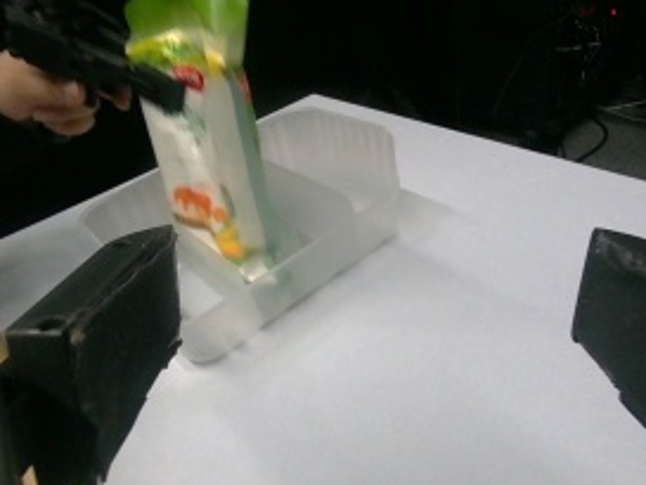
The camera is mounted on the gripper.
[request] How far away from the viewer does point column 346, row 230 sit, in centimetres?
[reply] Approximately 40.2cm.
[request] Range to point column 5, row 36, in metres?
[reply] Roughly 0.359m from the viewpoint.
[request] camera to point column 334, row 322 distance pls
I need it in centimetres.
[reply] Close to 38.6cm.
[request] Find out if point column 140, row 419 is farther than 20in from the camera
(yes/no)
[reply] No
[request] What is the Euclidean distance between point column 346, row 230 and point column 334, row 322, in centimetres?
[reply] Around 7.2cm, point to point.
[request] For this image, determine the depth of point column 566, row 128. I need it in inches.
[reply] It's about 71.5in away.
